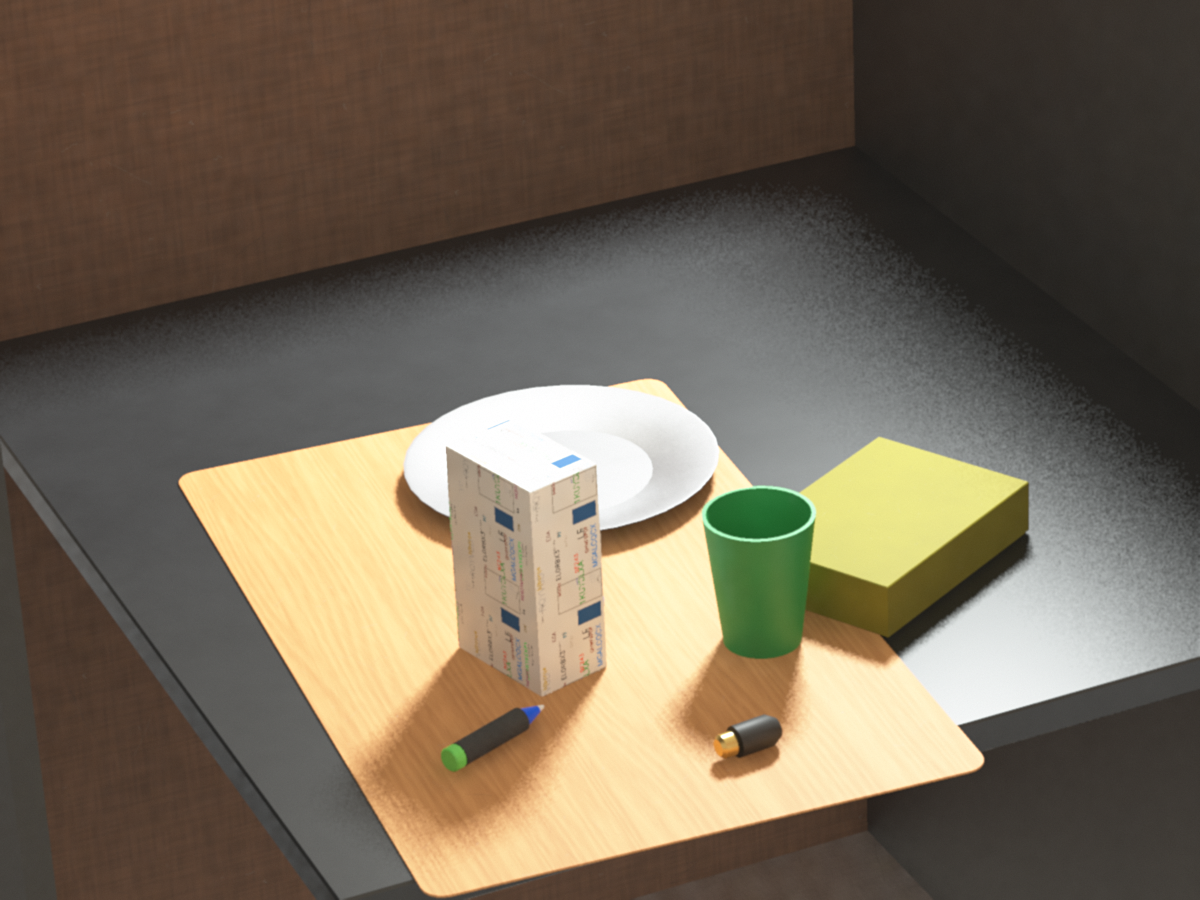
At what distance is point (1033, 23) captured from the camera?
357.1 cm

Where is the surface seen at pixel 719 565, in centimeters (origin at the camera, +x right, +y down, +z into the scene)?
(8.6, 8.3, 311.3)

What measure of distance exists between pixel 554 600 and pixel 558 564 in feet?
0.092

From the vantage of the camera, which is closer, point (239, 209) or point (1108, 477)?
point (1108, 477)

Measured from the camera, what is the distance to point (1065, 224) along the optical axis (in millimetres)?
3602

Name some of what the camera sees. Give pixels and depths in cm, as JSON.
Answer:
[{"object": "box", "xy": [526, 556], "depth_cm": 306.2}, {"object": "marker", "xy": [488, 737], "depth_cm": 303.6}]

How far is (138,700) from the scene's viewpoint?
387.9 centimetres

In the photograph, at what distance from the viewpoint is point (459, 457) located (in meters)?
3.089

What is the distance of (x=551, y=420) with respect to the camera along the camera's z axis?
3476 millimetres

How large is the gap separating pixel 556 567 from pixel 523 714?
0.108 meters

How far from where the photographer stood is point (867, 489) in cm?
327.5

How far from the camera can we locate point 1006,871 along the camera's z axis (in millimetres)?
4014

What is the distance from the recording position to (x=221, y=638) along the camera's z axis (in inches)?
126.33

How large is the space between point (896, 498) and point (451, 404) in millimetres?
444

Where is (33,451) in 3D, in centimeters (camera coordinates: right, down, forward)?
(-45.9, 0.1, 348.8)

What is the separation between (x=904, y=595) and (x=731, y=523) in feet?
0.453

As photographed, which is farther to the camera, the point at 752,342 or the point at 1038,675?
the point at 752,342

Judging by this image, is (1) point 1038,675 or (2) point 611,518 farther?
(2) point 611,518
